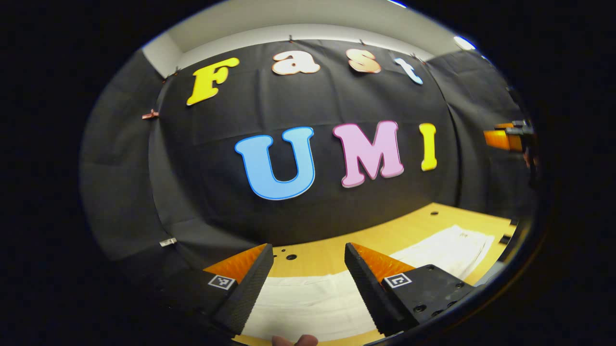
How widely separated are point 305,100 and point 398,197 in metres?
0.730

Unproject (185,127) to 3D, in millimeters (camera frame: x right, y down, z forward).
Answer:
(-604, -271, 548)

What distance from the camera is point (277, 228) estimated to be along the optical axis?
2.344ft

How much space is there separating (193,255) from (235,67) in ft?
3.707

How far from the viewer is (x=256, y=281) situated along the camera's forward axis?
81 mm

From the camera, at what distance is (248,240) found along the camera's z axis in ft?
2.413

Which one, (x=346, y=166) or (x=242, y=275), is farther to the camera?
(x=346, y=166)

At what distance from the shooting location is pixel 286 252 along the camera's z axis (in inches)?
29.02

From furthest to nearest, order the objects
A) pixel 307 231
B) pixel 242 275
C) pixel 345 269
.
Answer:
pixel 307 231, pixel 345 269, pixel 242 275

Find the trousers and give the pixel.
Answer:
[313, 302]

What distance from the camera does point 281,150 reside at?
0.620 metres

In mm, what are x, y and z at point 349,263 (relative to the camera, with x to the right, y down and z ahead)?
(37, 90, 113)

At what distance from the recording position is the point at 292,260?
0.643 meters

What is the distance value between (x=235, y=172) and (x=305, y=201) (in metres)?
0.345

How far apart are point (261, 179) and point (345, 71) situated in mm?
725

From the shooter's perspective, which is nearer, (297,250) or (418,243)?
(418,243)

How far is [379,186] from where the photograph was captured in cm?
70.4

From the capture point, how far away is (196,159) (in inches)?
22.98
